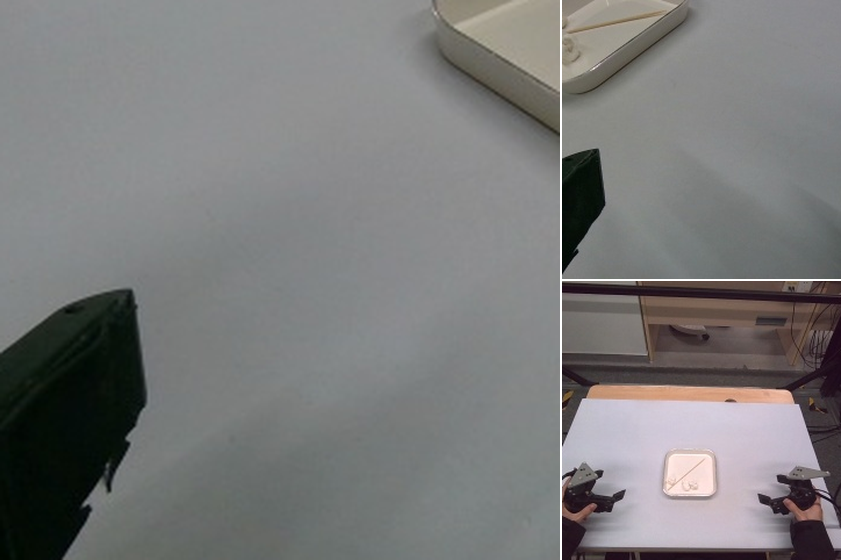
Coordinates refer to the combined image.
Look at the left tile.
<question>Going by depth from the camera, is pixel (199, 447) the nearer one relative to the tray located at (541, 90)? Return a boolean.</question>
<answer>true</answer>
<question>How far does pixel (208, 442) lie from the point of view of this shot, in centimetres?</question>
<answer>~13 centimetres</answer>
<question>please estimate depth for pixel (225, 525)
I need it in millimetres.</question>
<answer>~120 millimetres</answer>
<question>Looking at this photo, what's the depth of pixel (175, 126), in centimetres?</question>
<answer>~20 centimetres</answer>
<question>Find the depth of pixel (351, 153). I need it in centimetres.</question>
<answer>~19 centimetres</answer>
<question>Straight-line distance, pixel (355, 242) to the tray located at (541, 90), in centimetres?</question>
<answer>~9 centimetres</answer>
